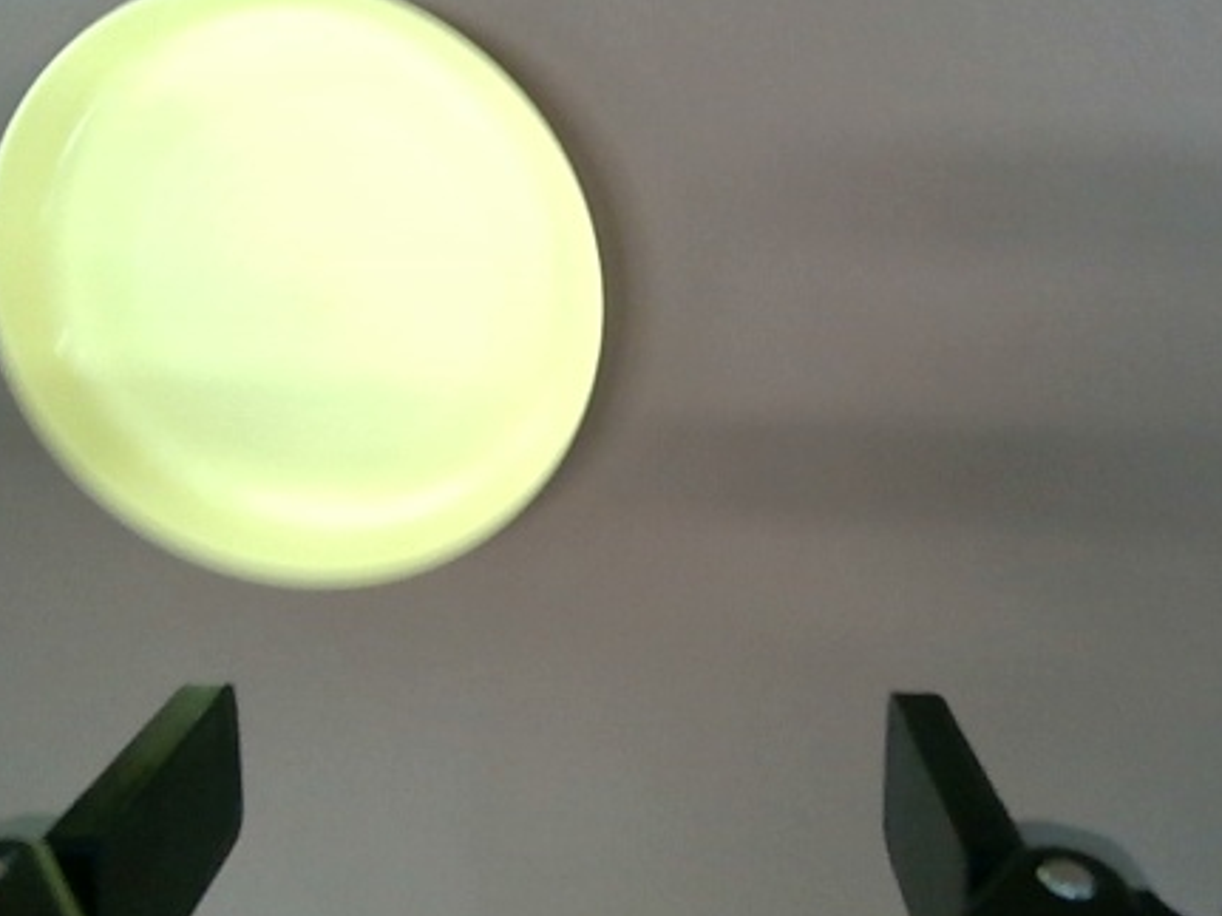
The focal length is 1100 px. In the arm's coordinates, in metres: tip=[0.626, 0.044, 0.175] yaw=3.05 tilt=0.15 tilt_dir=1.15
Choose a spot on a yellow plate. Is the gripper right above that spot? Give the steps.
Yellow plate: at (296, 273)
Where the gripper would land: (635, 358)
Offset right in the image ~ -0.103 m
Offset up in the image ~ 0.028 m
Image right, in the arm's axes = (cos(yaw), sin(yaw)) = (cos(3.05), sin(3.05)) = (-0.996, 0.091)
Image up, in the arm's axes = (-sin(yaw), cos(yaw)) = (-0.091, -0.996)
Move = offset right * image right + offset up * image up = -0.103 * (-0.996, 0.091) + 0.028 * (-0.091, -0.996) = (0.100, -0.037) m
Goal = tip + move = (0.626, 0.044) + (0.100, -0.037) = (0.726, 0.007) m
Length of the move = sqrt(0.100**2 + (-0.037)**2) = 0.107 m
Lined up (within 0.02 m)? 0.107 >= 0.02, so no
